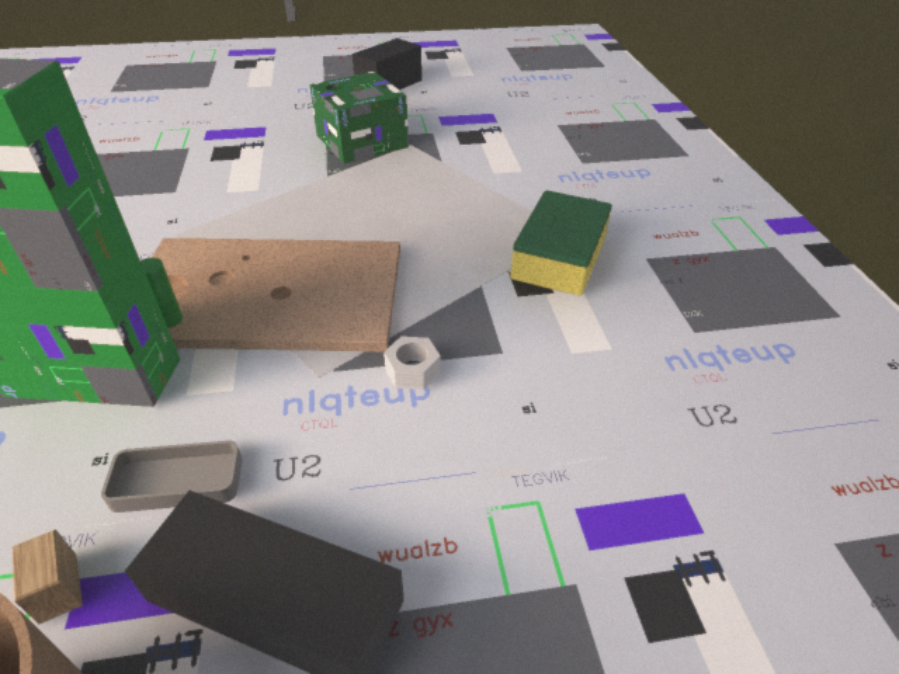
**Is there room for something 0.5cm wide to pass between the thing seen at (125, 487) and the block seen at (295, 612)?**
Yes

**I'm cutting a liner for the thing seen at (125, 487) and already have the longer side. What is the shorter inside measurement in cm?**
3.0cm

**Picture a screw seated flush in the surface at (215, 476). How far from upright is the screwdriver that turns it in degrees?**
0 deg

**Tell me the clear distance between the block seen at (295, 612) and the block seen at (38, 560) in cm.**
3.0cm

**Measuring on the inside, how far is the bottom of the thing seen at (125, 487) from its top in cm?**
1.0cm

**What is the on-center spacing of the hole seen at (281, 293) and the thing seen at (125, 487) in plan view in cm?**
16.1cm

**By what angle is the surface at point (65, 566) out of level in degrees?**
89 deg

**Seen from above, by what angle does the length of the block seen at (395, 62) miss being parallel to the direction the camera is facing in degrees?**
40 deg

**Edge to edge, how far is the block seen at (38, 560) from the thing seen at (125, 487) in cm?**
2.6cm

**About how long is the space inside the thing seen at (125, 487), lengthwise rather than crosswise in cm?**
6.5cm

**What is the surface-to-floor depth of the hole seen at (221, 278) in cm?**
0.4cm

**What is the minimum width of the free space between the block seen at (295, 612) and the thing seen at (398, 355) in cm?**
12.6cm

